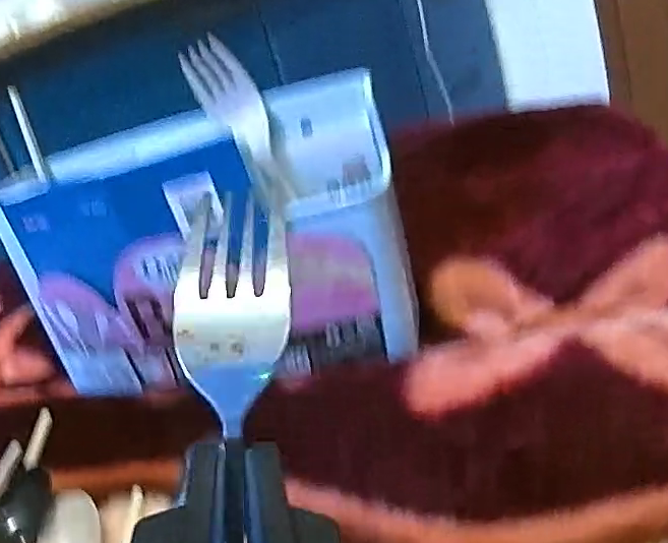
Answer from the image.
For the spot at 130,317 versus the spot at 577,10, closer to the camera is the spot at 130,317.
The distance from the camera to the spot at 375,140 is 0.285m.
The Euclidean distance from the spot at 454,202 to the spot at 577,10 measures 1.229m.
The distance between the lens and the spot at 620,343 is 0.235m.
Seen from the camera, the spot at 605,159 lies at a depth of 0.383m.
The Euclidean distance from the spot at 605,159 to the spot at 375,140 measures 0.190m.
The range from the camera to the spot at 663,528 is 0.158m.
